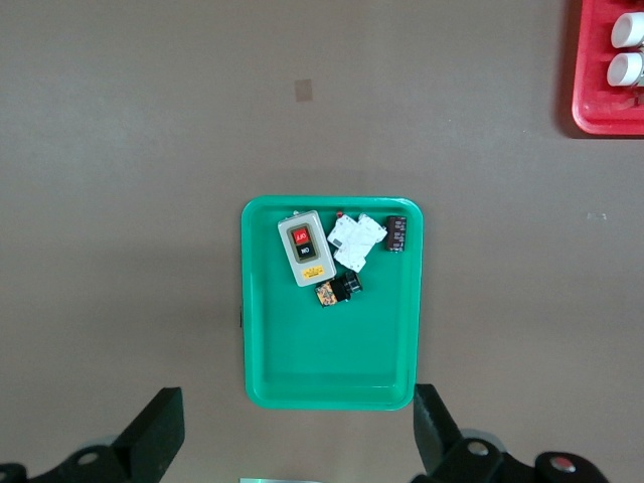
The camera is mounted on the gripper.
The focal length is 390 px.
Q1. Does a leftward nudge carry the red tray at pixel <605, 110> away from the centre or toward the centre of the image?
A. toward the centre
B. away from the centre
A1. A.

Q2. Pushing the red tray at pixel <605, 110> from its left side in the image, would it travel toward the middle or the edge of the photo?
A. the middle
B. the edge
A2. B.

